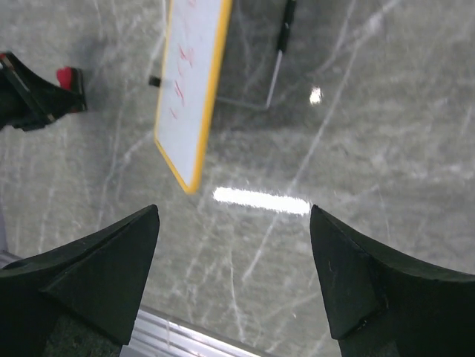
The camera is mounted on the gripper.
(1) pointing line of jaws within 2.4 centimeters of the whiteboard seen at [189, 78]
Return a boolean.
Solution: false
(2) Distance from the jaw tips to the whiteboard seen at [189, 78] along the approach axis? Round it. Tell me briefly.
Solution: Roughly 15 centimeters ahead of the tips.
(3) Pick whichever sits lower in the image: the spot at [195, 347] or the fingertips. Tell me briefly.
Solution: In the image, the spot at [195, 347] appears lower than the fingertips.
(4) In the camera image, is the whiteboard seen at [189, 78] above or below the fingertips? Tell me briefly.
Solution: The whiteboard seen at [189, 78] appears above the fingertips in the camera image.
